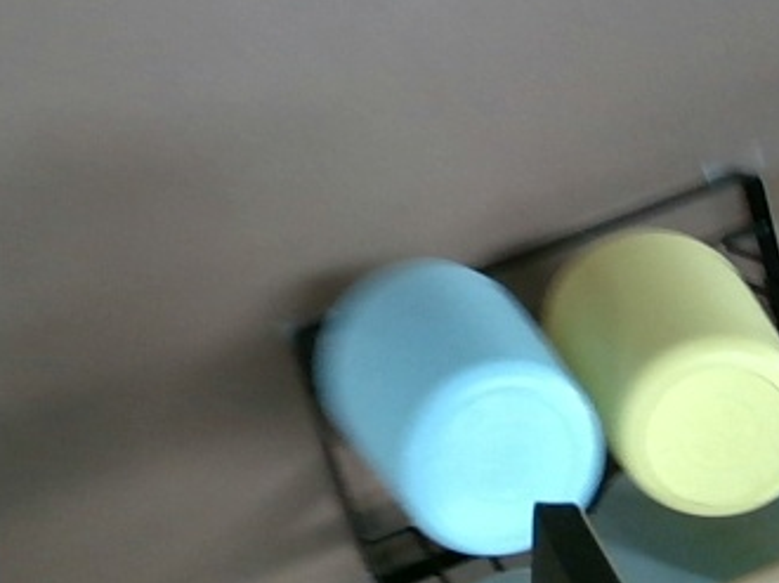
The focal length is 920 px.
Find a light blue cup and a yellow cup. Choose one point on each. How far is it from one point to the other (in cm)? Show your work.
Light blue cup: at (440, 378), depth ~ 25.6 cm
Yellow cup: at (690, 378), depth ~ 26.1 cm
Gap in the image plane ~ 7.2 cm
Depth gap = 26.1 - 25.6 = 0.5 cm
Distance = sqrt(gap in the image plane**2 + depth gap**2) = sqrt(7.2**2 + 0.5**2) = 7.2 cm
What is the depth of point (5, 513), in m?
0.396
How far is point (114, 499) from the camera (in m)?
0.404
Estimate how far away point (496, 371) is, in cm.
25.2
